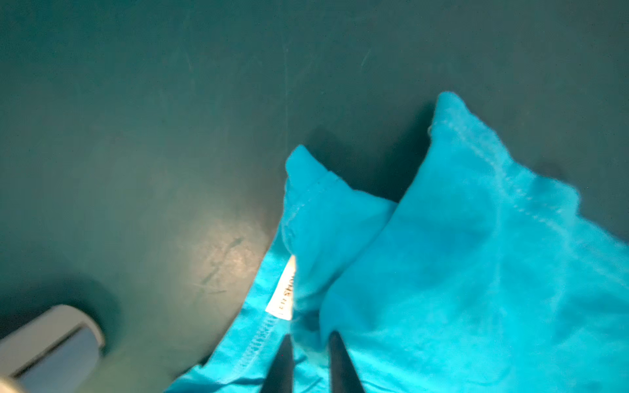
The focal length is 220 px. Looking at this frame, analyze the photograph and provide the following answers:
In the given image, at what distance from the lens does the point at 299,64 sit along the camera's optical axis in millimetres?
100

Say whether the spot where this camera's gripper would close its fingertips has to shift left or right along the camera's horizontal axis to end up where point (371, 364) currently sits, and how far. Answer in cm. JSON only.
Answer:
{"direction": "right", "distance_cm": 2.6}

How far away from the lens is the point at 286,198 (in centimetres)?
10.1

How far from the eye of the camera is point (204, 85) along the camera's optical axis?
0.104m

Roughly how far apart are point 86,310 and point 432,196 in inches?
8.20

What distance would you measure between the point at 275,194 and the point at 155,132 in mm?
66

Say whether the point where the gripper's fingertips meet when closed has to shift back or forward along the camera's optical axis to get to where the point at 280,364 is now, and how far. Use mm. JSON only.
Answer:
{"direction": "back", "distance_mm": 20}

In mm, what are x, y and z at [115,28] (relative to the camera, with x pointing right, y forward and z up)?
(-90, 101, 75)

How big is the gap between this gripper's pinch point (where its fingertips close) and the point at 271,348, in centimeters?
5.4

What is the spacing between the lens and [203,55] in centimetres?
10.1

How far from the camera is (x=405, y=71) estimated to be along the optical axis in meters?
0.099

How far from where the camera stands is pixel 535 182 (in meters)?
0.102

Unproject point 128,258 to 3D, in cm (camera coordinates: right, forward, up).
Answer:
(-10.6, 12.7, -3.0)

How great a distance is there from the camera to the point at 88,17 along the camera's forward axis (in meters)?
0.100

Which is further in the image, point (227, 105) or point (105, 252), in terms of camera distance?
point (105, 252)

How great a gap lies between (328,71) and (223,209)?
0.082m

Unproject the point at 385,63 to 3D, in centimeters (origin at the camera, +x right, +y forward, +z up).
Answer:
(3.3, 9.8, 5.9)

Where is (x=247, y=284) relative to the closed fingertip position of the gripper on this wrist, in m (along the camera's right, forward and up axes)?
(-0.037, 0.033, 0.008)

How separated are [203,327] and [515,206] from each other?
18.1 cm

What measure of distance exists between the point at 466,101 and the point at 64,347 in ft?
0.797

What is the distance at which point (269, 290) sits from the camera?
0.408 feet

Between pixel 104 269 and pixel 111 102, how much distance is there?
0.089 meters

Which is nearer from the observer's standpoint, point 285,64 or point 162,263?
point 285,64

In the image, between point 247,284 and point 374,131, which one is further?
point 247,284

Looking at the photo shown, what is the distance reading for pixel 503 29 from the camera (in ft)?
0.307
